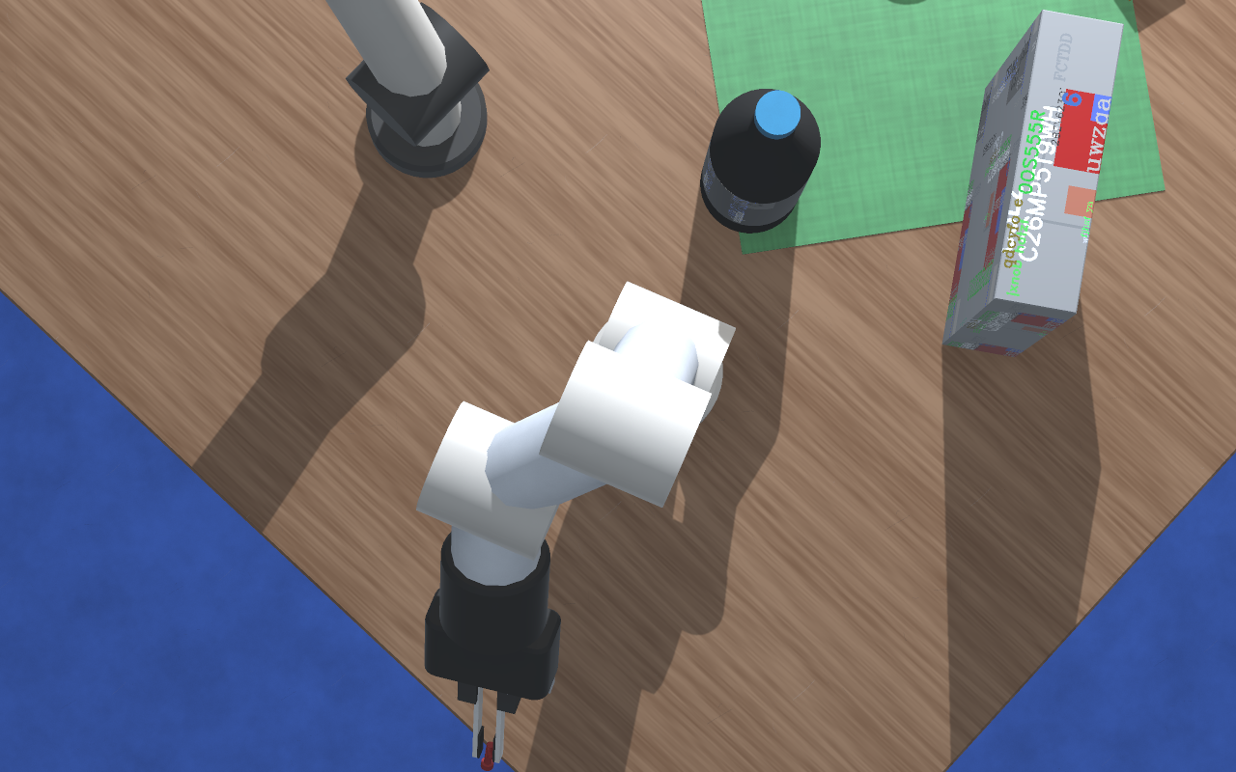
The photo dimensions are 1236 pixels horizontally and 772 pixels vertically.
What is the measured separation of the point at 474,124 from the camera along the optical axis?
2361 mm

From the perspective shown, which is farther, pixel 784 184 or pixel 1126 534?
pixel 1126 534

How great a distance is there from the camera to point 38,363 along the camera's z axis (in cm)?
320.7

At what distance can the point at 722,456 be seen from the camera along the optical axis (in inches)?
93.57

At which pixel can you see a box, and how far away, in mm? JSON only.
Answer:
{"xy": [1033, 185], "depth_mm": 2110}

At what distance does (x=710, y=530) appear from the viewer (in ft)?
7.780

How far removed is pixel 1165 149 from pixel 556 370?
1.618 feet

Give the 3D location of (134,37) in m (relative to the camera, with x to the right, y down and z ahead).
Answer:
(-0.366, -0.265, 2.398)

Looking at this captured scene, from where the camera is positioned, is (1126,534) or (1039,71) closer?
(1039,71)

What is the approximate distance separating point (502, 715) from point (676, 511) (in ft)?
0.770

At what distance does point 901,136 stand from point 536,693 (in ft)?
1.756

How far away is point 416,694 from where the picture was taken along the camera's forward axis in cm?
318.4

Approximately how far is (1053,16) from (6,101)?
2.633ft

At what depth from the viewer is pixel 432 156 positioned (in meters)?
2.358

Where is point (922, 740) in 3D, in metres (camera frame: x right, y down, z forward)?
(0.227, 0.265, 2.360)

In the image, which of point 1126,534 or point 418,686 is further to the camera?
point 418,686

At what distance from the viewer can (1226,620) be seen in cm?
320.7

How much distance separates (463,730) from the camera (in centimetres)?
318.1
